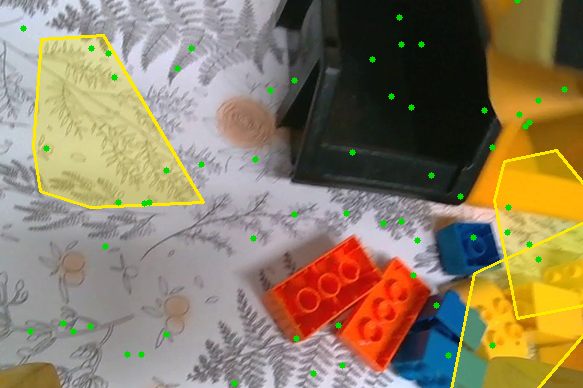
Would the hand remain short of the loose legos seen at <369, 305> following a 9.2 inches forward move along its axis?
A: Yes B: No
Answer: B
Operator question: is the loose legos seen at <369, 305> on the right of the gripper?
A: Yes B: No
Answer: A
